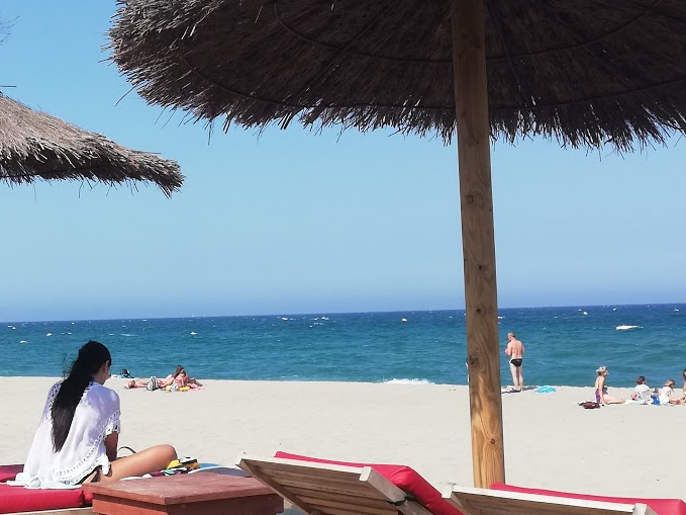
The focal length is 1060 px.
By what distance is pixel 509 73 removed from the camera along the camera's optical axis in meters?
5.20

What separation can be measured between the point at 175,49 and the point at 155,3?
1.47 ft

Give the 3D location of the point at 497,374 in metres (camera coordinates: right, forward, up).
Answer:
(0.56, 4.03, -0.44)

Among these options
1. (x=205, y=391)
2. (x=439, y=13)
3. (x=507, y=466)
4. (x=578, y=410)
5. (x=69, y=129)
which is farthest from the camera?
(x=205, y=391)

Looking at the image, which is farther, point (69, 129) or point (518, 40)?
point (69, 129)

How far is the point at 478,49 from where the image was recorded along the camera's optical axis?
4133 millimetres

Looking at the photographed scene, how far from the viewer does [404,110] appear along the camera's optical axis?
5.58 metres

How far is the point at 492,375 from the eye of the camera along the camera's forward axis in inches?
156

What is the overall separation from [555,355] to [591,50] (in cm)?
3806

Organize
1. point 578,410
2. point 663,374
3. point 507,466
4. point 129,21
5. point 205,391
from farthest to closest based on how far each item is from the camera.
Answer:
point 663,374
point 205,391
point 578,410
point 507,466
point 129,21

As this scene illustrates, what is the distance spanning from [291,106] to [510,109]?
109 cm

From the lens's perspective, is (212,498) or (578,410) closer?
(212,498)

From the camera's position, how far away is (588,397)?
20650mm

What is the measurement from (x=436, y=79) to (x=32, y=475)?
2.95 m

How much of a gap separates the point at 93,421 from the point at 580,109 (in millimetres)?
2916

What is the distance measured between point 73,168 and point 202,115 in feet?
6.62

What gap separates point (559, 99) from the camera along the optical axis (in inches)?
209

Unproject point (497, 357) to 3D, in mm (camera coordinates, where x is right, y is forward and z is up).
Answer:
(570, 4098, -382)

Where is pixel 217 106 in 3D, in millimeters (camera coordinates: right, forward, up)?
(-599, 5049, 709)

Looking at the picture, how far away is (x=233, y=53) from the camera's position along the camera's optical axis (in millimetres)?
4617

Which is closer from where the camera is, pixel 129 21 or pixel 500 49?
pixel 129 21

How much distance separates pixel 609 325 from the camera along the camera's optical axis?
74305 millimetres

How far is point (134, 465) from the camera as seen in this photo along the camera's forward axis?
19.1 ft
